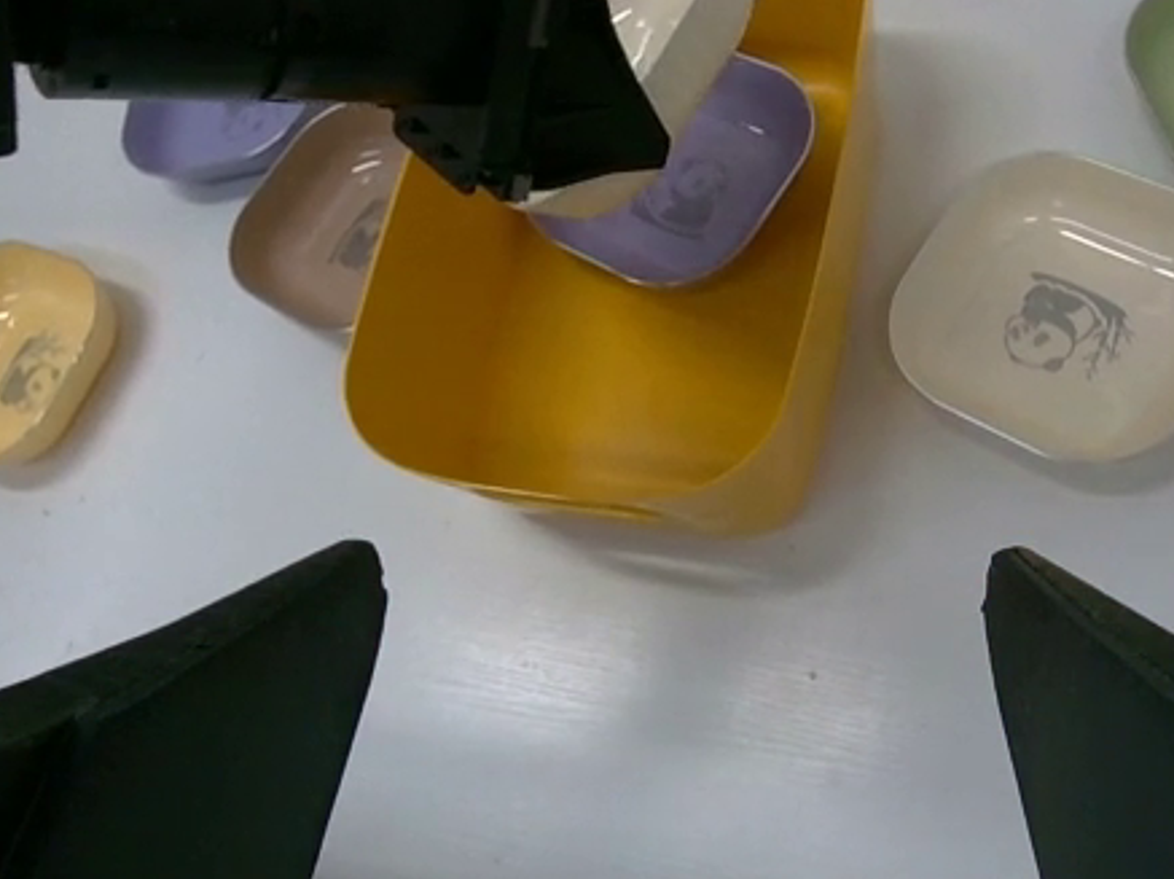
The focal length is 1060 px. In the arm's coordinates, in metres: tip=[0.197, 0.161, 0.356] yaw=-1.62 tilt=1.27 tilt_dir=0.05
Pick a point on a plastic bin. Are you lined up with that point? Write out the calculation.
Plastic bin: at (525, 377)
Spot straight below the gripper: (944, 772)
Gap right in the image: about -0.207 m
Gap up in the image: about 0.207 m
Image right, in the arm's axes = (cos(yaw), sin(yaw)) = (cos(-1.62), sin(-1.62)) = (-0.049, -0.999)
Image up, in the arm's axes = (-sin(yaw), cos(yaw)) = (0.999, -0.049)
Move = gap right * image right + gap up * image up = -0.207 * (-0.049, -0.999) + 0.207 * (0.999, -0.049) = (0.217, 0.197) m
Goal = tip + move = (0.197, 0.161) + (0.217, 0.197) = (0.414, 0.358) m
Distance to move = sqrt(0.217^2 + 0.197^2) = 0.293 m
Lined up (within 0.02 m)? 0.293 >= 0.02, so no
